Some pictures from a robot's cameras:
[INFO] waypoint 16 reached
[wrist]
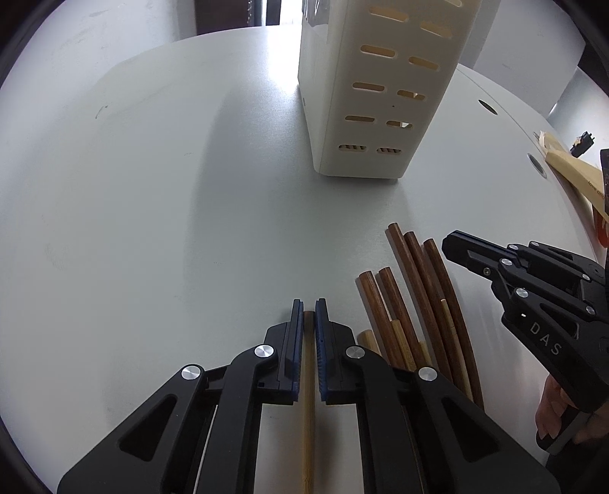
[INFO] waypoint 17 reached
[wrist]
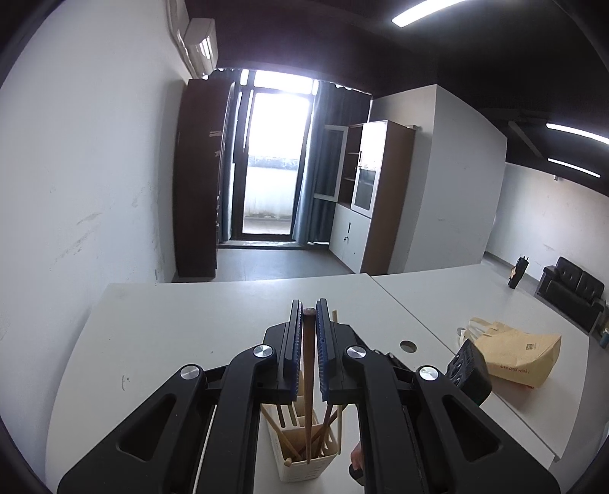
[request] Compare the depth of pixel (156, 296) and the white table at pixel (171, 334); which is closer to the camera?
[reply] white table at pixel (171, 334)
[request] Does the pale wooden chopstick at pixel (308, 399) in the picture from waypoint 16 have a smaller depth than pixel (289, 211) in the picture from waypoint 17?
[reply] yep
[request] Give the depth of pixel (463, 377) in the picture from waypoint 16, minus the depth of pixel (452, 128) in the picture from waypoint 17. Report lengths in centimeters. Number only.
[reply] -174.8
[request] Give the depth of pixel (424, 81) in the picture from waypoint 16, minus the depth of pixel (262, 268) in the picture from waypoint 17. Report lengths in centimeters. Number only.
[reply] -242.7
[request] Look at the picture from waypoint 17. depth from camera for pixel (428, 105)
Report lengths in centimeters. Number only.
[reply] 180.5
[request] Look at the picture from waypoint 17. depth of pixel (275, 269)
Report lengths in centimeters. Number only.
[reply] 253.9
